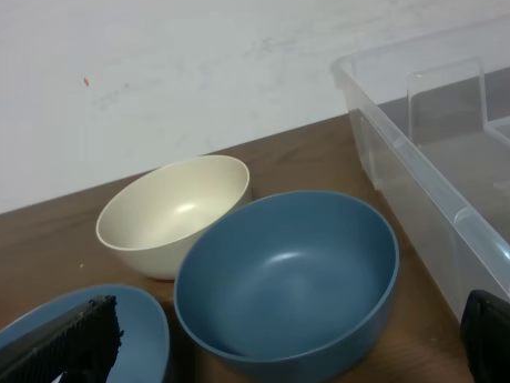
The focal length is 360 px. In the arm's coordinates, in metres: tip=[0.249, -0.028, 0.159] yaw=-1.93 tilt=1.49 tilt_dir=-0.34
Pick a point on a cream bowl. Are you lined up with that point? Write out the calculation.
Cream bowl: at (161, 212)
Spot straight below the gripper: below the picture
Offset right in the picture ≈ -0.188 m
Offset up in the picture ≈ 0.305 m
Picture right, in the arm's axes = (cos(yaw), sin(yaw)) = (cos(-1.93), sin(-1.93)) = (-0.352, -0.936)
Picture up, in the arm's axes = (-sin(yaw), cos(yaw)) = (0.936, -0.352)
Move = offset right × picture right + offset up × picture up = -0.188 × (-0.352, -0.936) + 0.305 × (0.936, -0.352) = (0.352, 0.069) m
Target = tip + move = (0.249, -0.028) + (0.352, 0.069) = (0.601, 0.041) m
Length of the move = √(0.352² + 0.069²) = 0.359 m
Lined up (within 0.02 m)? 0.359 ≥ 0.02, so no
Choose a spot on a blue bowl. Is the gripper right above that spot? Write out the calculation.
Blue bowl: at (284, 288)
Spot straight below the gripper: below the picture
Offset right in the picture ≈ -0.035 m
Offset up in the picture ≈ 0.166 m
Picture right, in the arm's axes = (cos(yaw), sin(yaw)) = (cos(-1.93), sin(-1.93)) = (-0.352, -0.936)
Picture up, in the arm's axes = (-sin(yaw), cos(yaw)) = (0.936, -0.352)
Move = offset right × picture right + offset up × picture up = -0.035 × (-0.352, -0.936) + 0.166 × (0.936, -0.352) = (0.168, -0.026) m
Target = tip + move = (0.249, -0.028) + (0.168, -0.026) = (0.417, -0.054) m
Length of the move = √(0.168² + (-0.026)²) = 0.170 m
Lined up (within 0.02 m)? 0.170 ≥ 0.02, so no
